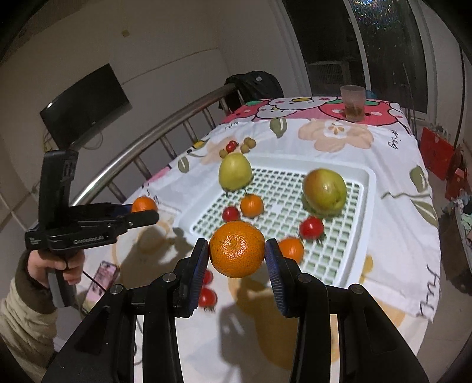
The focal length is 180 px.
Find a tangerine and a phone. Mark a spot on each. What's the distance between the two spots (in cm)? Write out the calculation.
Tangerine: pixel (236, 245), depth ≈ 11.1 cm
Phone: pixel (107, 273), depth ≈ 31.7 cm
Offset across the image ≈ 33.2 cm
Depth offset = 31.7 - 11.1 = 20.6 cm
Total distance = √(offset across the image² + depth offset²) = √(33.2² + 20.6²) = 39.1 cm
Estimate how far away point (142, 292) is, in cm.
6.4
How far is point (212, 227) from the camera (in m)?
0.32
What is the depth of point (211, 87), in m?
1.93
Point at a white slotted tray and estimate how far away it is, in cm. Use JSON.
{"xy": [336, 261], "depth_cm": 19.6}
